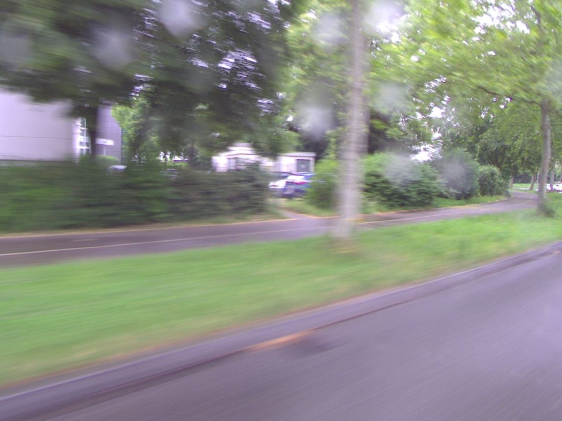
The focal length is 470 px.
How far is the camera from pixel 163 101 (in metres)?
13.8

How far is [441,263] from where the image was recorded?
27.7ft

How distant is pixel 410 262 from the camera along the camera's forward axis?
831 centimetres

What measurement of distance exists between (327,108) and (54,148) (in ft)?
40.9

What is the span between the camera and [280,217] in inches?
658

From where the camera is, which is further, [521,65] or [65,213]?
[521,65]

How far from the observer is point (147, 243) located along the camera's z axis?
10.0 meters

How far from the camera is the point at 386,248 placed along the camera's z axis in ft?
32.3

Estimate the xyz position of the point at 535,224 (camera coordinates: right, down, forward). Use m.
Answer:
(7.78, 0.40, 15.20)

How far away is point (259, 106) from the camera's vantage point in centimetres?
1677

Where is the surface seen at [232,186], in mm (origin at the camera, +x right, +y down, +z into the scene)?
(-1692, -788, 15936)

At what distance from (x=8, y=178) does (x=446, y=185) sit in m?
28.3

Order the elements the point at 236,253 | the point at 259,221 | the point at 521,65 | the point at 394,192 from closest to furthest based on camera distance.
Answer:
the point at 236,253
the point at 259,221
the point at 521,65
the point at 394,192

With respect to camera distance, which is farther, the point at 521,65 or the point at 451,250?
the point at 521,65

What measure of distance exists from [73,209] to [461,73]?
538 inches

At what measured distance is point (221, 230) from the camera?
12.9m

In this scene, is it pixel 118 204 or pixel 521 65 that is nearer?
pixel 118 204

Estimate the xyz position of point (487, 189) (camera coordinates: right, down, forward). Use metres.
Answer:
(17.29, -1.75, 41.10)

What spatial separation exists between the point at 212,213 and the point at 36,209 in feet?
18.7

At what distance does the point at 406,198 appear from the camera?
976 inches

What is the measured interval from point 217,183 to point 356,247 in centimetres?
824

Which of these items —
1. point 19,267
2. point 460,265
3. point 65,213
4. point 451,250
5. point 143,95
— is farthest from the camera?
point 143,95

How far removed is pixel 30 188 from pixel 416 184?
18848 mm
